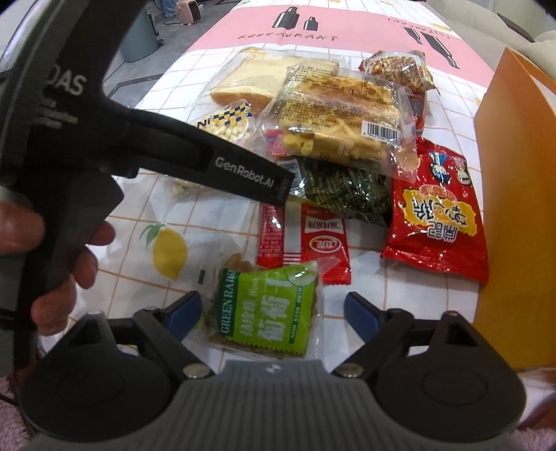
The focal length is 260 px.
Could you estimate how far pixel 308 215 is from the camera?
0.176 m

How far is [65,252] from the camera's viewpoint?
0.088m

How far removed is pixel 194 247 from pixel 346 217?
0.355ft

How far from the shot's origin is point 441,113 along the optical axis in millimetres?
234

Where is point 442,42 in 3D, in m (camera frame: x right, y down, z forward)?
(0.356, -0.407, 0.351)

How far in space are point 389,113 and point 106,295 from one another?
251mm

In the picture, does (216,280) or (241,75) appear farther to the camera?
(241,75)

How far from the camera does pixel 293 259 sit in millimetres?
166

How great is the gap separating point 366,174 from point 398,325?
0.111 meters

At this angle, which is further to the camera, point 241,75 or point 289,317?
point 241,75

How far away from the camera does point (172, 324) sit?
0.308 ft

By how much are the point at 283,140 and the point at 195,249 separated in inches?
3.84

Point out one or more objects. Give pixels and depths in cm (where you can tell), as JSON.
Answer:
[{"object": "green raisin packet", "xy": [268, 309], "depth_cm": 13.6}, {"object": "dark green packet", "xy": [344, 189], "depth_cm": 16.3}, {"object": "orange paper bag", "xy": [518, 180]}, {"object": "red snack bag", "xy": [438, 218], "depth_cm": 14.7}]

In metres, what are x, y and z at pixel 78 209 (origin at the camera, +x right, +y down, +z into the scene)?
(-0.079, -0.010, 0.083)

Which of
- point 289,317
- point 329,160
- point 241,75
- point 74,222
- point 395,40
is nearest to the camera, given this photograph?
point 74,222

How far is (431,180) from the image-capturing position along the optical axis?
16.2cm

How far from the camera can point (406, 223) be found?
0.485ft

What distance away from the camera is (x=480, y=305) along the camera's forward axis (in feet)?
0.458
